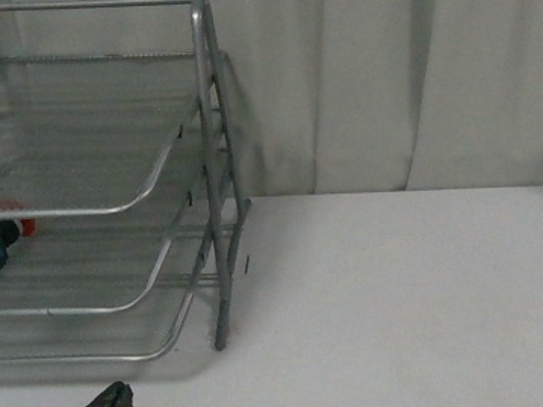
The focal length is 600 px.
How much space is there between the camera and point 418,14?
0.657m

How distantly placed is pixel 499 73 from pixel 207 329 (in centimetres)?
43.6

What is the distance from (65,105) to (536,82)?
0.531m

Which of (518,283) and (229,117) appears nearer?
(518,283)

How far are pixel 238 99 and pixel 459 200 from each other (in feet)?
0.965

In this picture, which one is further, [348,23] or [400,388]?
[348,23]

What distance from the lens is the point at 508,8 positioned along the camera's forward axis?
25.46 inches

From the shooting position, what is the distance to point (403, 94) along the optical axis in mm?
695

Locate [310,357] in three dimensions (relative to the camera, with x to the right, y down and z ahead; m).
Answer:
(0.033, 0.129, 0.494)

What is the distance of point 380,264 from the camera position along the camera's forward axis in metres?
0.615

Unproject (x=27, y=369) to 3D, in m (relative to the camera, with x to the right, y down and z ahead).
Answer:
(-0.202, 0.138, 0.500)

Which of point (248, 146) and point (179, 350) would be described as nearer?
point (179, 350)

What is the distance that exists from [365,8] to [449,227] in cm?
25.6

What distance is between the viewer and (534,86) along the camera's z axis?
0.684 m

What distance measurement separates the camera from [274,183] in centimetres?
75.6

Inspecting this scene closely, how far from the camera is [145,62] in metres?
0.660

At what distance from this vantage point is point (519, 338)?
0.502 meters
